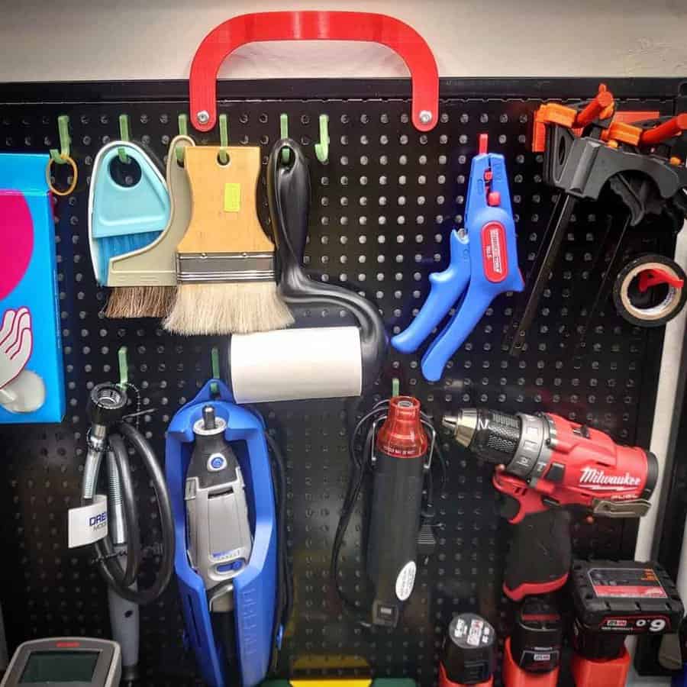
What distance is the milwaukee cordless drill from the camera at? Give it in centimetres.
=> 81.9 cm
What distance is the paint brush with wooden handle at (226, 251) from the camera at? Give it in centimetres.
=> 77.7 cm
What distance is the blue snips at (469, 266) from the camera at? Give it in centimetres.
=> 78.4 cm
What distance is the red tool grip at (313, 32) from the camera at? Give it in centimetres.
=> 77.2 cm
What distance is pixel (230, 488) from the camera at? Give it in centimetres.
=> 80.4 cm
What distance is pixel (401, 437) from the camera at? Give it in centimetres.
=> 80.0 cm
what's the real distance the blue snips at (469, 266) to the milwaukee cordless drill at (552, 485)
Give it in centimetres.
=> 20.2 cm
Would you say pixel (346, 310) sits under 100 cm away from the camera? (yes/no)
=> yes
